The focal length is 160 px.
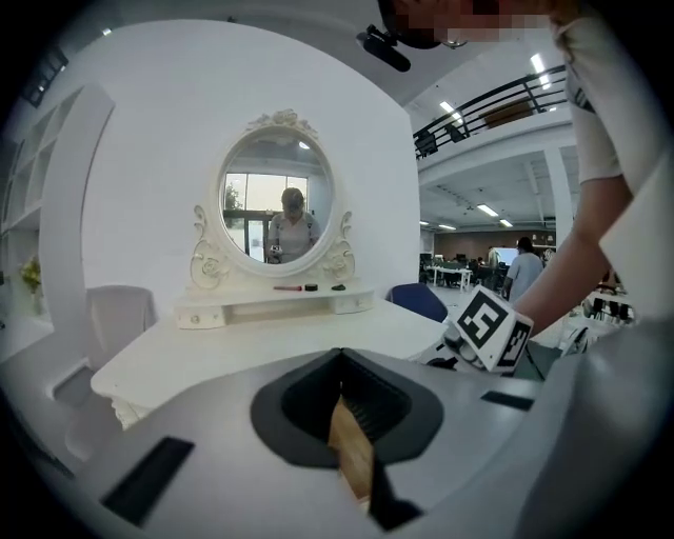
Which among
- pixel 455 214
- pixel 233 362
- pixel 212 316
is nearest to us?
pixel 233 362

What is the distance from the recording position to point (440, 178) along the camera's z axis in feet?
7.370

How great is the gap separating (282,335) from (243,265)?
0.966 feet

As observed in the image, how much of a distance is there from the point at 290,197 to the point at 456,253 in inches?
224.82

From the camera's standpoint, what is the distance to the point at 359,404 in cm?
8.0

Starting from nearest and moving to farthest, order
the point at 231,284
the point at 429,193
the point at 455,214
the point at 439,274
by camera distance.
the point at 231,284, the point at 429,193, the point at 455,214, the point at 439,274

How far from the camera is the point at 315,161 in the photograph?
603 mm

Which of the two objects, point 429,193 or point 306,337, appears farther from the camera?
point 429,193

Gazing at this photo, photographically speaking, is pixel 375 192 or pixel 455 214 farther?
pixel 455 214

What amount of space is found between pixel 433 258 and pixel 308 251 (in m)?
5.535

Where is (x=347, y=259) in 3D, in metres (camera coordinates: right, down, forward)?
(0.042, -0.047, 0.688)

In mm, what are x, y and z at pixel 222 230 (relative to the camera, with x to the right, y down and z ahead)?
(-412, -145, 490)

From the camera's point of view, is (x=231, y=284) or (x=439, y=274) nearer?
(x=231, y=284)

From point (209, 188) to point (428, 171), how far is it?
3216mm

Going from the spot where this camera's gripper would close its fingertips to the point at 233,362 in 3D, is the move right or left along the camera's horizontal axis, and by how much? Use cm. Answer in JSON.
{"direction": "left", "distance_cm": 24.3}

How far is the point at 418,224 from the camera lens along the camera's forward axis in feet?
2.997

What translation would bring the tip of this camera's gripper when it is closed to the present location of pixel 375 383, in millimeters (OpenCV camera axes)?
(11, 4, -41)

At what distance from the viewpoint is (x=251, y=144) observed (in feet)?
1.619

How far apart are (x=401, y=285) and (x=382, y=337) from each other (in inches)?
20.43

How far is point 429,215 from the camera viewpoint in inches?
162.78

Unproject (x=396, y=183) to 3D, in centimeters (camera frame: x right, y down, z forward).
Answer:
(32.8, -48.2, 79.0)

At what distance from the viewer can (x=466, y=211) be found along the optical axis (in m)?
3.533

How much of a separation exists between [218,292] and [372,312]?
0.593 metres

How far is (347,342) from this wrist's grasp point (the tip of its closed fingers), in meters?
0.328

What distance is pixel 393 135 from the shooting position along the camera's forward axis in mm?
752

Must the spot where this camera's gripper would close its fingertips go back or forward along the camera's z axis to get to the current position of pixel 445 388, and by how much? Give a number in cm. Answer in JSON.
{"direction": "back", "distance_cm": 6.2}

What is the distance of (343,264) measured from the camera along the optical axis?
2.236ft
